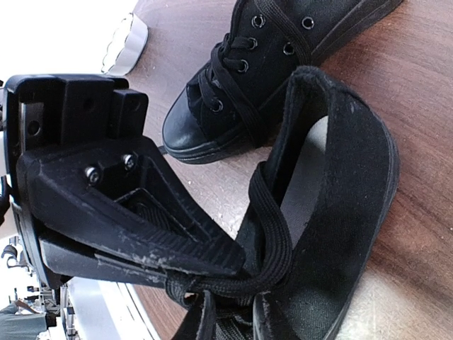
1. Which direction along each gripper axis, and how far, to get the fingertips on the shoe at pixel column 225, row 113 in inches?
left: 0.2; up: 2.2; forward: 3.9
